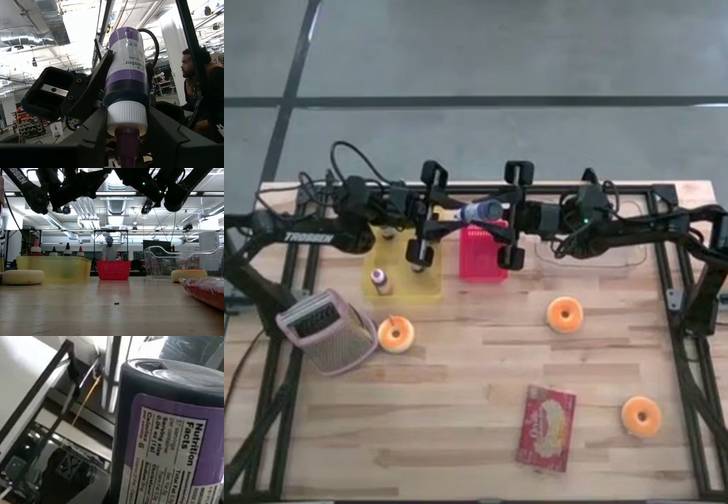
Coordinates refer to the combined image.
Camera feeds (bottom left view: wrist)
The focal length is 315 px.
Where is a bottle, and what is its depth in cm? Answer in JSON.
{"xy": [168, 480], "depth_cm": 7.5}
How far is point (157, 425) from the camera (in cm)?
7.2
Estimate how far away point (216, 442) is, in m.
0.073
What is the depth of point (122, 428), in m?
0.079
